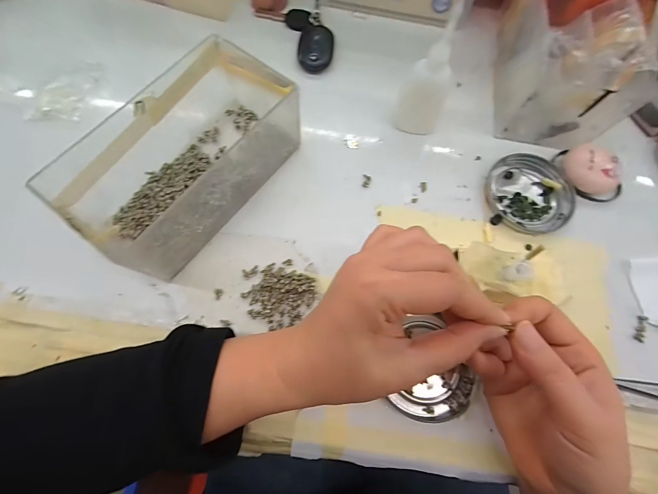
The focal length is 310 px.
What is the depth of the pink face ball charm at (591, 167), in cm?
28.4
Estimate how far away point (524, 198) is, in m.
0.28
